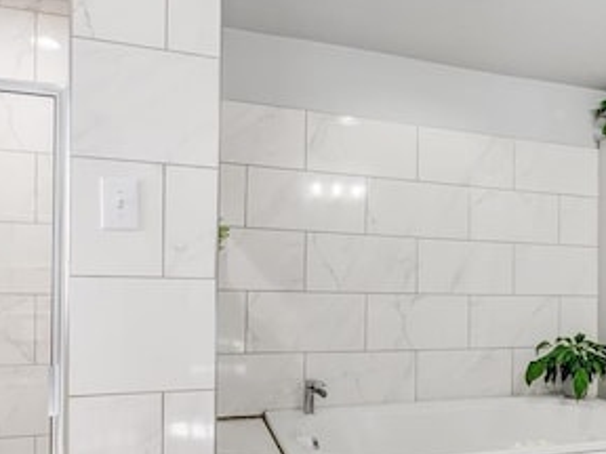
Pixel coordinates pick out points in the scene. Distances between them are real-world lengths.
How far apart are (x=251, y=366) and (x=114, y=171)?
1407mm

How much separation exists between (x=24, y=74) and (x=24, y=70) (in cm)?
2

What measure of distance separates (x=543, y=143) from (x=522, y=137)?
13 cm

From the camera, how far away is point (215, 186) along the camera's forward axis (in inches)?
63.2

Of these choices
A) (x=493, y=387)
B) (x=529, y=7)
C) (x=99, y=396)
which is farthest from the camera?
(x=493, y=387)

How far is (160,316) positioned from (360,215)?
1508mm

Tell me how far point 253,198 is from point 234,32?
30.2 inches

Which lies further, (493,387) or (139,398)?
(493,387)

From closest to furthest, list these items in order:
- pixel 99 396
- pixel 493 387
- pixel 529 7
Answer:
pixel 99 396 → pixel 529 7 → pixel 493 387

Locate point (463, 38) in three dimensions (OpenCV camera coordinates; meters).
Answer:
(0.77, -0.87, 2.73)

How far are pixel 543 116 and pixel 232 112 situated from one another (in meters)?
1.70

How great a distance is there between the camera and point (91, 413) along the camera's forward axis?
4.83 feet

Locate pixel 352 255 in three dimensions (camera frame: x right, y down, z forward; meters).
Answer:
(0.26, 0.15, 2.83)

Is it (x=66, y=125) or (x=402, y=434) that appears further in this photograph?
(x=402, y=434)

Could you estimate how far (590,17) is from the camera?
2433 millimetres

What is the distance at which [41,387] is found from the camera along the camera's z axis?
1.74 metres

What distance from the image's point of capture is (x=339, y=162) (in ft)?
9.39

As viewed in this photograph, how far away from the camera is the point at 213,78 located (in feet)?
5.34

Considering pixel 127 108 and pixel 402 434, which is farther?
pixel 402 434

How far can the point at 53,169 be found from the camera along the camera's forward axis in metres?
1.65

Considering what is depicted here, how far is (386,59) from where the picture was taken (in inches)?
117

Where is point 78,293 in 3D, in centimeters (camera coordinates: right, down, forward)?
(-54, 17, 151)

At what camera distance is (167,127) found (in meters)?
1.59
